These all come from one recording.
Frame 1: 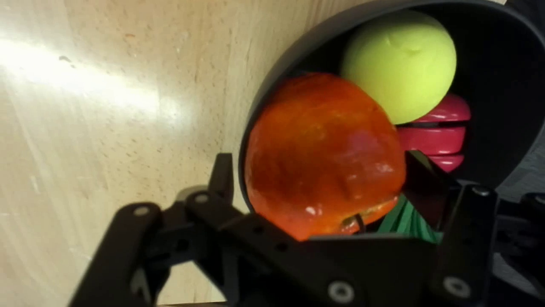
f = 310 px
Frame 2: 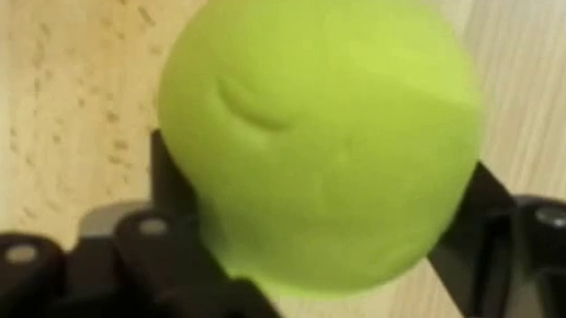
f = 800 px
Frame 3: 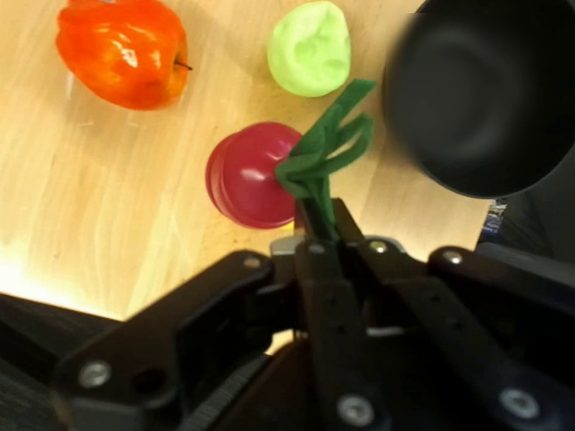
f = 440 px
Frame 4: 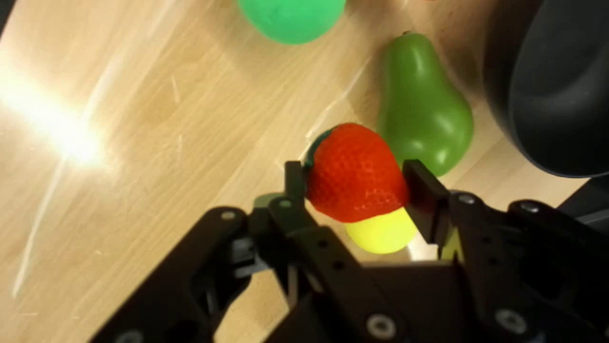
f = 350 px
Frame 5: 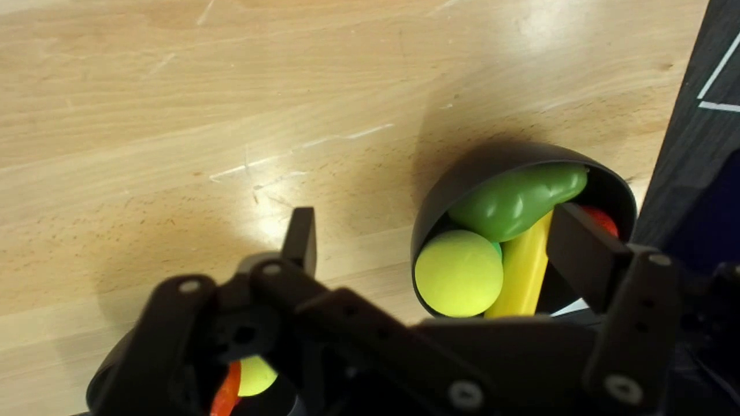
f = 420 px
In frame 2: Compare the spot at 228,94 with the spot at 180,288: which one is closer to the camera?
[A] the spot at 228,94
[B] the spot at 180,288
B
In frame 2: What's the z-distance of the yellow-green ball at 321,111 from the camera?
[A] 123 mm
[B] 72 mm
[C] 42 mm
A
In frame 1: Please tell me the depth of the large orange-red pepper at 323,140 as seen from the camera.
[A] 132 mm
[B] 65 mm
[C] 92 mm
A
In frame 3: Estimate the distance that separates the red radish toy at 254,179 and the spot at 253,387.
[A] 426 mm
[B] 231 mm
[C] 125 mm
C
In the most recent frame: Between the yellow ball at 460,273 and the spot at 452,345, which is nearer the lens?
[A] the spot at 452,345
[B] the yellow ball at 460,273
A
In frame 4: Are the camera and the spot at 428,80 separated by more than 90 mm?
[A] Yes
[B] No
A
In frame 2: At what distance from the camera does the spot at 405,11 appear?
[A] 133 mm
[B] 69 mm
A
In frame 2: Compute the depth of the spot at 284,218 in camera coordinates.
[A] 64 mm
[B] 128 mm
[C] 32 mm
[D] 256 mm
B
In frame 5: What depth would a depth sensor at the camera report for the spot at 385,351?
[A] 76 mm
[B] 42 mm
A
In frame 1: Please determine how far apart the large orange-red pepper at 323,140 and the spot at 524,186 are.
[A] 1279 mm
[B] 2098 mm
B
